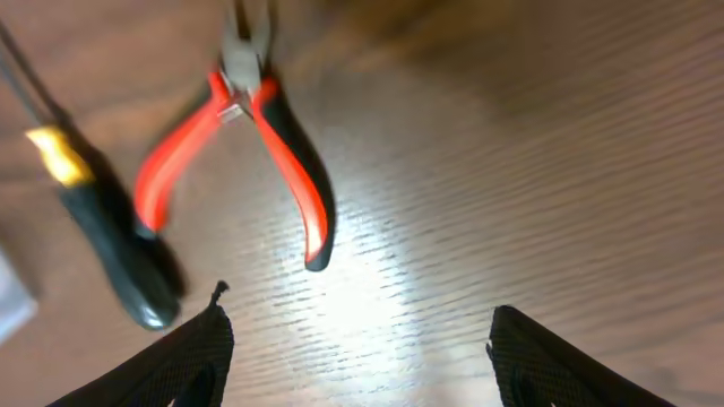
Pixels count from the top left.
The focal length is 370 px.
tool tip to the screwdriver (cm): 12
